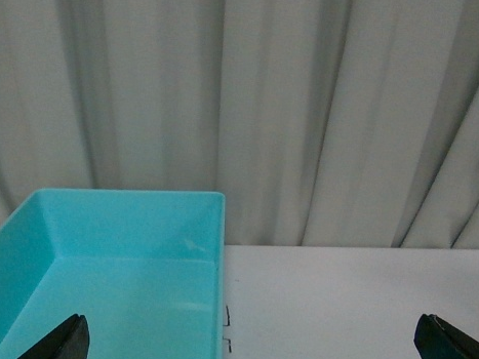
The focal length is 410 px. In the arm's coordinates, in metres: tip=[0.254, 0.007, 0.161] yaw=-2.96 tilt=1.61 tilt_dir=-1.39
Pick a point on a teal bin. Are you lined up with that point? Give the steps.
Teal bin: pixel (117, 318)
Going straight down, the gripper lands: below the picture
Offset right in the picture ≈ -0.105 m
Offset up in the picture ≈ 0.284 m
Picture right, in the arm's axes = (cos(yaw), sin(yaw)) = (cos(-2.96), sin(-2.96)) = (-0.984, -0.181)
Picture up, in the arm's axes = (-sin(yaw), cos(yaw)) = (0.181, -0.984)
Move = offset right * picture right + offset up * picture up = -0.105 * (-0.984, -0.181) + 0.284 * (0.181, -0.984) = (0.155, -0.260) m
Goal = tip + move = (0.254, 0.007) + (0.155, -0.260) = (0.409, -0.253) m
Distance to move = sqrt(0.155^2 + (-0.260)^2) = 0.303 m
Lined up (within 0.02 m)? 0.303 >= 0.02, so no
